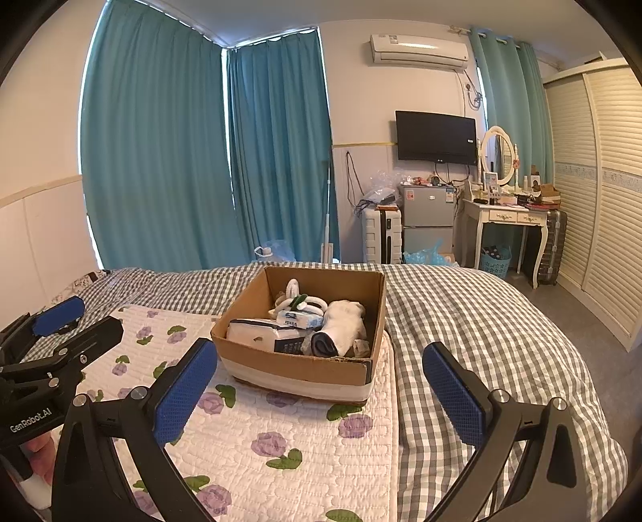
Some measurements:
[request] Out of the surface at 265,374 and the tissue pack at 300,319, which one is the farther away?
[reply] the tissue pack at 300,319
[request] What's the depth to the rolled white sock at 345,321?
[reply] 1.2 feet
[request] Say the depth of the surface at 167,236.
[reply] 4.3 feet
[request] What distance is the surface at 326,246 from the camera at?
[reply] 7.0 feet
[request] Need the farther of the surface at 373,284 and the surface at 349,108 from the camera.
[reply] the surface at 349,108
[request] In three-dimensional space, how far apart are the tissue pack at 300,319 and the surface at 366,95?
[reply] 6.7 feet
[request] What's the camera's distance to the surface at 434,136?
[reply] 5.3 feet
